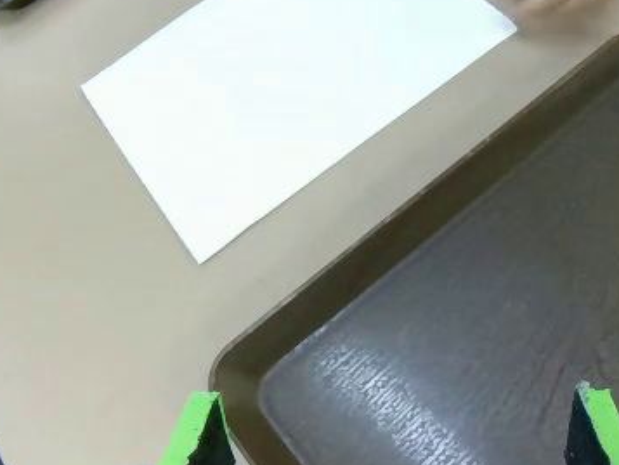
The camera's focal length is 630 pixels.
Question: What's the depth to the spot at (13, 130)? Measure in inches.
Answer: About 19.9 inches from the camera.

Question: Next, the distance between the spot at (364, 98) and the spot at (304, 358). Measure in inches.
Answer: Around 6.9 inches, point to point.

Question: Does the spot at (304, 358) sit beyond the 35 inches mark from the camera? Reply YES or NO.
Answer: NO

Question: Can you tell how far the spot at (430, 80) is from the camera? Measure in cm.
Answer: 40.6 centimetres from the camera.

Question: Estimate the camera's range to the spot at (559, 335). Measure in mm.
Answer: Roughly 347 millimetres from the viewpoint.

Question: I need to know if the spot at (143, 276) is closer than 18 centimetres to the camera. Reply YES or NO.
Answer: NO

